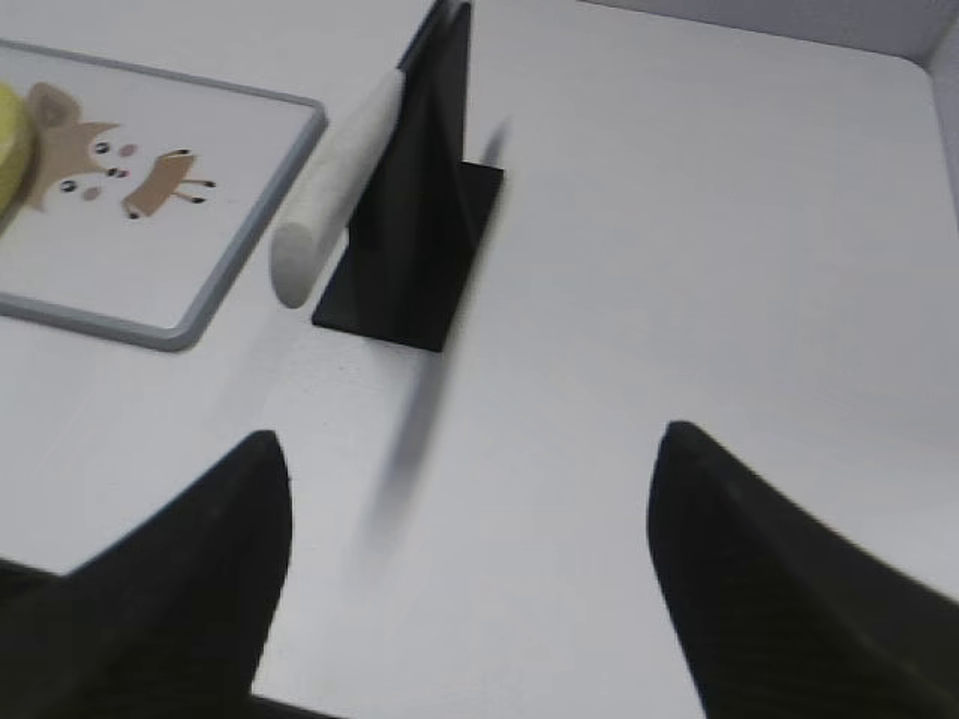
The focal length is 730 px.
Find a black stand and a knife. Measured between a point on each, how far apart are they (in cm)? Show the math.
Black stand: pixel (427, 196), depth ≈ 41.5 cm
Knife: pixel (333, 181), depth ≈ 28.3 cm
Gap in the image plane ≈ 3.2 cm
Depth gap = 41.5 − 28.3 = 13.2 cm
Total distance = √(gap in the image plane² + depth gap²) = √(3.2² + 13.2²) = 13.6 cm
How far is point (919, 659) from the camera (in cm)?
6.1
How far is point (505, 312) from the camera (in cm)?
43.6
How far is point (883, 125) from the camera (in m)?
0.550
